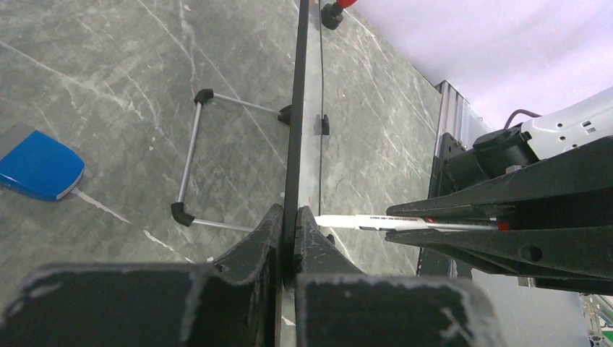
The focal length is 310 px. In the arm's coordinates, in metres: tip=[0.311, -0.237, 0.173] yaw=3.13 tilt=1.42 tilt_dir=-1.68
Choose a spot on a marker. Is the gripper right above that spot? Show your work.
Marker: pixel (364, 222)
Going straight down, the gripper lands at: (198, 272)
Offset right in the picture ≈ 0.064 m
Offset up in the picture ≈ 0.014 m
Picture right, in the arm's axes = (cos(yaw), sin(yaw)) = (cos(3.13), sin(3.13)) = (-1.000, 0.012)
Picture up, in the arm's axes = (-sin(yaw), cos(yaw)) = (-0.012, -1.000)
Move = offset right × picture right + offset up × picture up = 0.064 × (-1.000, 0.012) + 0.014 × (-0.012, -1.000) = (-0.064, -0.013) m
Goal = tip + move = (0.311, -0.237) + (-0.064, -0.013) = (0.247, -0.250) m
Length of the move = √((-0.064)² + (-0.013)²) = 0.065 m
Lined up (within 0.02 m)? 0.065 ≥ 0.02, so no
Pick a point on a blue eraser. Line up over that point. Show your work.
Blue eraser: pixel (41, 166)
Going straight down, the gripper lands at: (198, 272)
Offset right in the picture ≈ -0.131 m
Offset up in the picture ≈ 0.055 m
Picture right, in the arm's axes = (cos(yaw), sin(yaw)) = (cos(3.13), sin(3.13)) = (-1.000, 0.012)
Picture up, in the arm's axes = (-sin(yaw), cos(yaw)) = (-0.012, -1.000)
Move = offset right × picture right + offset up × picture up = -0.131 × (-1.000, 0.012) + 0.055 × (-0.012, -1.000) = (0.130, -0.057) m
Goal = tip + move = (0.311, -0.237) + (0.130, -0.057) = (0.441, -0.294) m
Length of the move = √(0.130² + (-0.057)²) = 0.142 m
Already lined up (within 0.02 m)? 0.142 ≥ 0.02, so no
